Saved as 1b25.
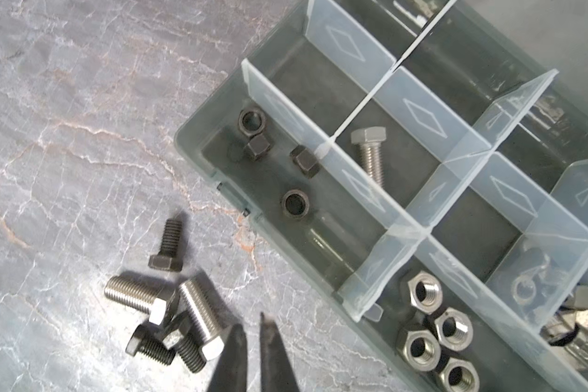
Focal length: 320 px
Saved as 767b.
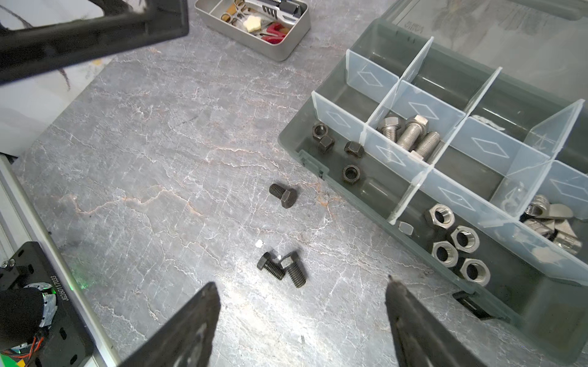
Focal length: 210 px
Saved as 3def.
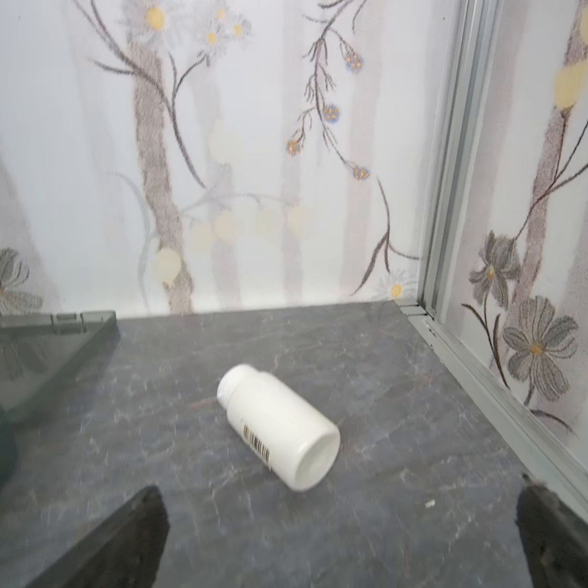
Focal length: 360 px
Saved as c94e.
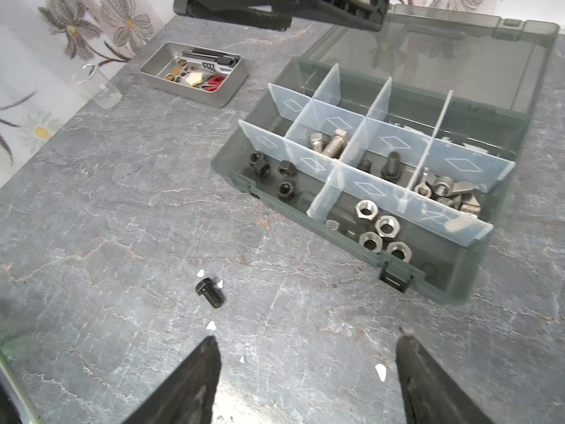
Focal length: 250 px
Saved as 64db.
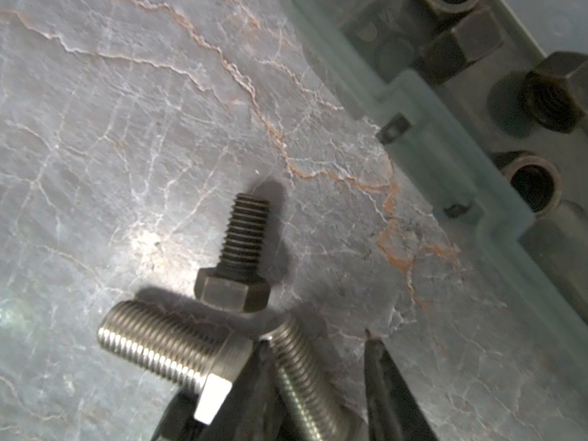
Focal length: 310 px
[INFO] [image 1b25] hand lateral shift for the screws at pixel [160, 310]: Left: 6.0 centimeters
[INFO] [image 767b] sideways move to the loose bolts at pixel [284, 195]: Left: 1.9 centimeters
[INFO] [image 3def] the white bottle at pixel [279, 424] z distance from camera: 25.8 centimeters
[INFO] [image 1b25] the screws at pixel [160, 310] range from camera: 21.0 centimeters
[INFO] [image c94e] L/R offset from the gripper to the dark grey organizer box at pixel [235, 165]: Left: 9.4 centimeters
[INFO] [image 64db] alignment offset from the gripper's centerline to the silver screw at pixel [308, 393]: Left: 0.2 centimeters, down: 1.3 centimeters
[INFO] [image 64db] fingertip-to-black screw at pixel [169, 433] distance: 5.3 centimeters
